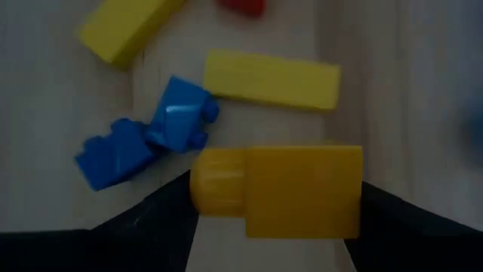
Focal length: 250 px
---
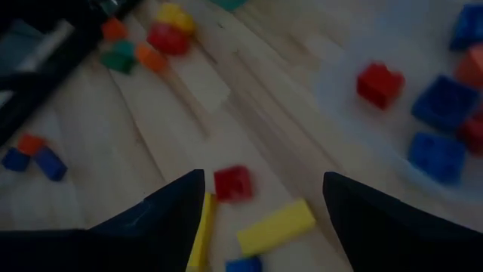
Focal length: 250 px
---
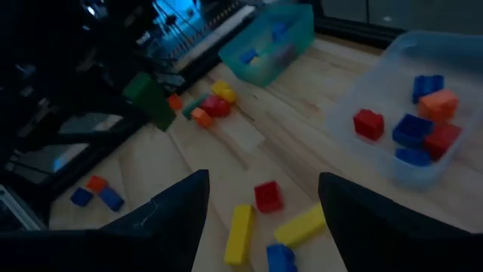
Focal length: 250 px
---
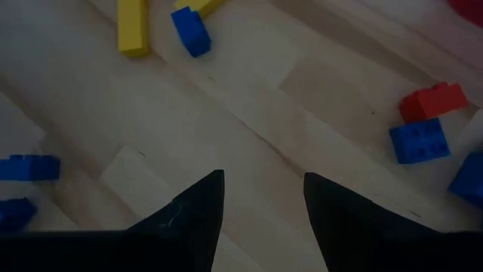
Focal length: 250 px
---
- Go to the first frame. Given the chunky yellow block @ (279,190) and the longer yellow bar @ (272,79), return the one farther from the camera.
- The longer yellow bar is the more distant one.
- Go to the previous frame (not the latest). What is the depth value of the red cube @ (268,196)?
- 12.7 in or so.
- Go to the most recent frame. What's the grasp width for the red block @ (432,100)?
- Best guess: 0.9 in.
